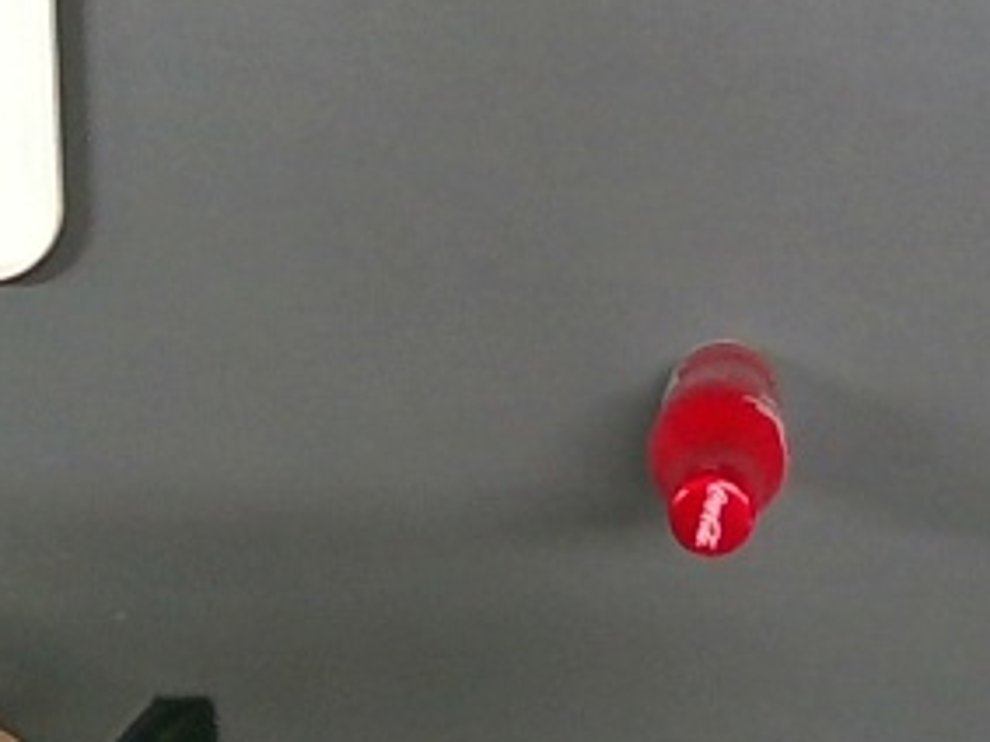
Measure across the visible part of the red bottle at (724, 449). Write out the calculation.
Physical size ≈ 5.0 cm
Opposite edges: (648, 449), (788, 449)
Apparent size = 788 - 648 = 140 px
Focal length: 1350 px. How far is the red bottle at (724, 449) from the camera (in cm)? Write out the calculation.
Depth = focal length * physical size / apparent size = 1350 * 5.0 / 140 = 48.2 cm
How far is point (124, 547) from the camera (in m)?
0.629
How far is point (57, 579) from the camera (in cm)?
63.2
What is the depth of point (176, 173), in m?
0.609
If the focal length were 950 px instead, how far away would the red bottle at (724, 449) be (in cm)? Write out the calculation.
Depth = focal length * physical size / apparent size = 950 * 5.0 / 140 = 33.9 cm
